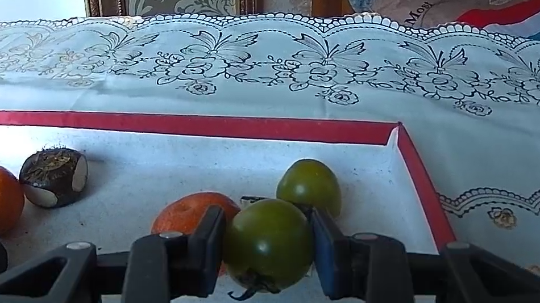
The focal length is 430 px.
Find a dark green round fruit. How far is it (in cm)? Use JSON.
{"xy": [269, 244], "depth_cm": 12.0}
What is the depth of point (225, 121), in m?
0.26
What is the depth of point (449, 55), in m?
0.44
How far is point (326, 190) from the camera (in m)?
0.20
